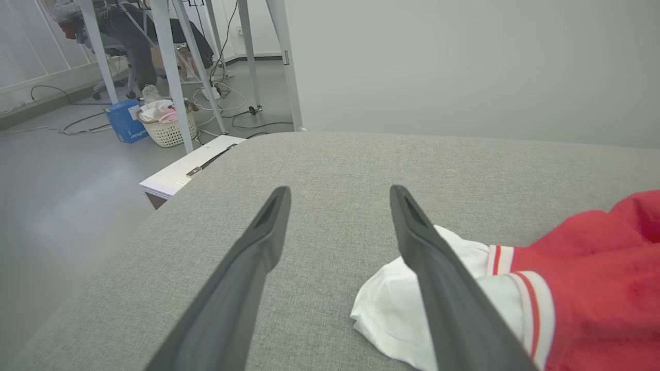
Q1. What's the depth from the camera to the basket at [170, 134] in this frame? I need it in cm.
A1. About 124cm

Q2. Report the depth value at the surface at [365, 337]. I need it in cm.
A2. About 17cm

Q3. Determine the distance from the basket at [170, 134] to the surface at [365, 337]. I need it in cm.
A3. About 138cm

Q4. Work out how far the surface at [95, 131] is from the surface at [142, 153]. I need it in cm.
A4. About 68cm

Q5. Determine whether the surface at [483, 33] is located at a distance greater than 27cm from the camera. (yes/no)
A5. Yes

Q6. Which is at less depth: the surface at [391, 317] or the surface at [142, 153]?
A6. The surface at [391, 317]

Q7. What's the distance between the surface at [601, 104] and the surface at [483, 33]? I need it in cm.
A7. About 29cm

